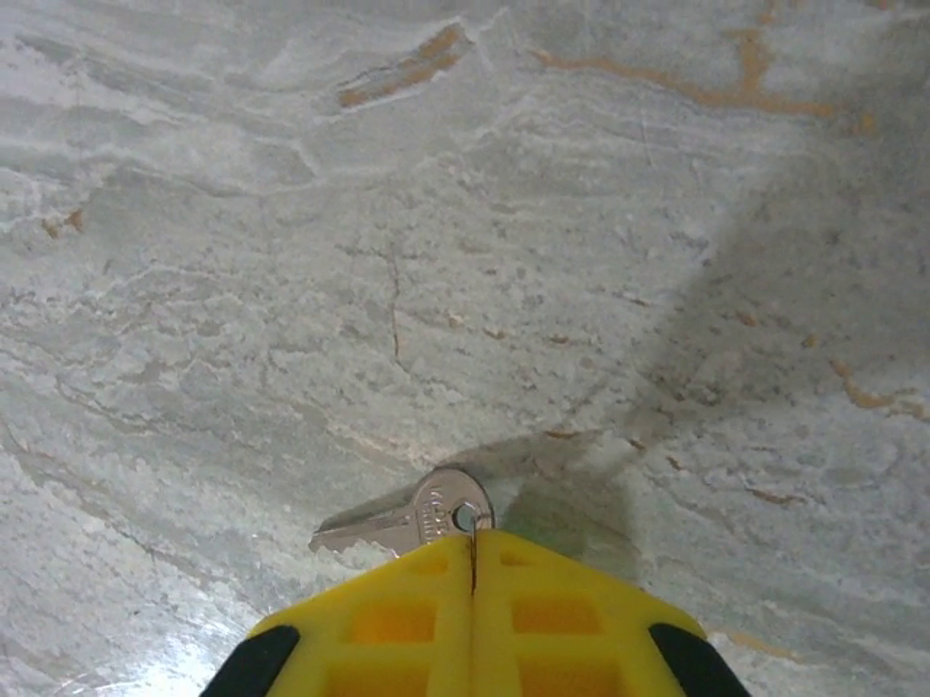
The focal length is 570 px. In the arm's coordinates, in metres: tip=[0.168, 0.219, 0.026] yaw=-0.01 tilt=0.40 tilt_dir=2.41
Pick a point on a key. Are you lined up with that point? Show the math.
Key: at (446, 504)
Where the gripper would land: (492, 530)
Gap right in the picture ≈ -0.008 m
Gap up in the picture ≈ 0.005 m
Picture right, in the arm's axes = (cos(yaw), sin(yaw)) = (cos(-0.01), sin(-0.01)) = (1.000, -0.010)
Picture up, in the arm's axes = (-sin(yaw), cos(yaw)) = (0.010, 1.000)
Move = gap right * picture right + gap up * picture up = -0.008 * (1.000, -0.010) + 0.005 * (0.010, 1.000) = (-0.008, 0.005) m
Target = tip + move = (0.168, 0.219) + (-0.008, 0.005) = (0.160, 0.224) m
Distance to move = sqrt((-0.008)^2 + 0.005^2) = 0.009 m
Lined up (within 0.02 m)? 0.009 < 0.02, so yes
